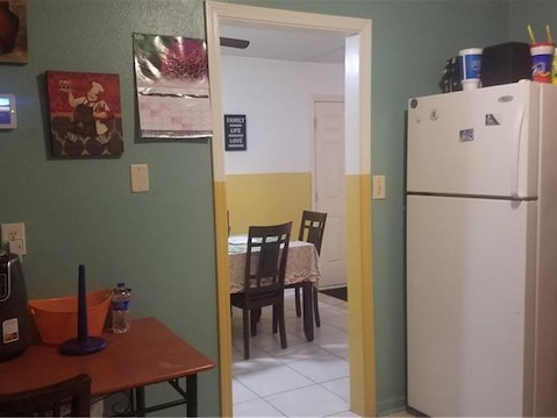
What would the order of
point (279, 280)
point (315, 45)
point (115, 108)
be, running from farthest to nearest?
1. point (315, 45)
2. point (279, 280)
3. point (115, 108)

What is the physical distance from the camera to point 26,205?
6.36ft

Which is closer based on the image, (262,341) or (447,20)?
(447,20)

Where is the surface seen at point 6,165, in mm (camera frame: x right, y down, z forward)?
(-988, -156, 1898)

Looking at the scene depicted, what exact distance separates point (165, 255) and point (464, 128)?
4.58ft

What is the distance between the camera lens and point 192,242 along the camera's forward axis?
2.25 meters

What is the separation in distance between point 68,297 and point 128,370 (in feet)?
1.87

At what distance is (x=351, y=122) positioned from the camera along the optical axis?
2633mm

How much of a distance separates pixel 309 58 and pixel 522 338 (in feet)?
12.2

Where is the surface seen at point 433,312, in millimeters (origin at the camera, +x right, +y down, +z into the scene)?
(740, 496, 2585)

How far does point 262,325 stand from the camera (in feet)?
14.2

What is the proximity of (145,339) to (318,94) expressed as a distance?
13.3 ft

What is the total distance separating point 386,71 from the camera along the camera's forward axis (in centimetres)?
265

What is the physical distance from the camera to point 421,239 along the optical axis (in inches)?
103

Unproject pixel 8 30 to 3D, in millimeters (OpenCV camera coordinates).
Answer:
(-957, -631, 1855)

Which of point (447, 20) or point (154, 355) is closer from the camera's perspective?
point (154, 355)

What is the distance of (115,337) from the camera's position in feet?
6.25

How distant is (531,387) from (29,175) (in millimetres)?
2153

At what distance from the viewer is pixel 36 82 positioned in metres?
1.93

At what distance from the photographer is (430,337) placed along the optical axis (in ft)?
8.56

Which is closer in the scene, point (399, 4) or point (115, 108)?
point (115, 108)

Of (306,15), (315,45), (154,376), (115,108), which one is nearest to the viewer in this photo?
(154,376)

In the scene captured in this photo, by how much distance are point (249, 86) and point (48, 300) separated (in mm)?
3589
